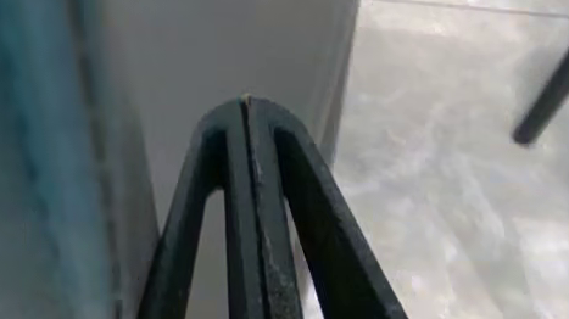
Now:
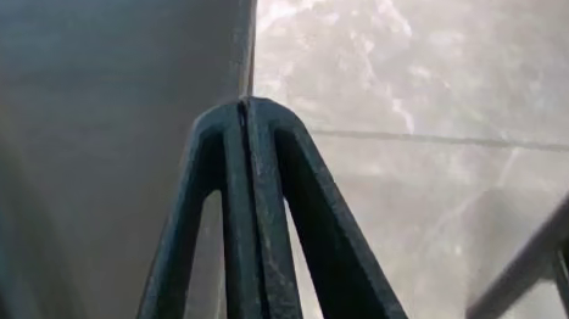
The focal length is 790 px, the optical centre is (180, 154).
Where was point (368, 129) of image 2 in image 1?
[434, 0]
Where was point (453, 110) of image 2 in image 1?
out of view
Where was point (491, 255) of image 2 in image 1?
[537, 95]
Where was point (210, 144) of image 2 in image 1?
on the gripper
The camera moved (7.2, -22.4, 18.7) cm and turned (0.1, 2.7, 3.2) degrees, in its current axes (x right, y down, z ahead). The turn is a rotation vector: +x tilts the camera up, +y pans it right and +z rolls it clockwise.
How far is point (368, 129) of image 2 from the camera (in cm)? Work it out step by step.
Match in image 1: (434, 0)
Lens distortion: small
With the camera's turn undone = (434, 0) rotated by (-0.1, -2.7, -3.2) degrees = (385, -9)
Parallax in y = -9 − 129 = -138 px
Pixels from centre = -9 − 154 = -163 px
Depth = (focal length × move down − pixels from centre × move ahead) ÷ parallax = (790 × (-22.4) − (-163) × 18.7) ÷ (-138) = (-17696 − (-3048.1)) ÷ (-138) = -14647.9 ÷ (-138) = 106.1 cm
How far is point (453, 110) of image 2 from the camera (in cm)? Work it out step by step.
Match in image 1: out of view, so can't triangulate
Estimated depth ≈ 108.1 cm
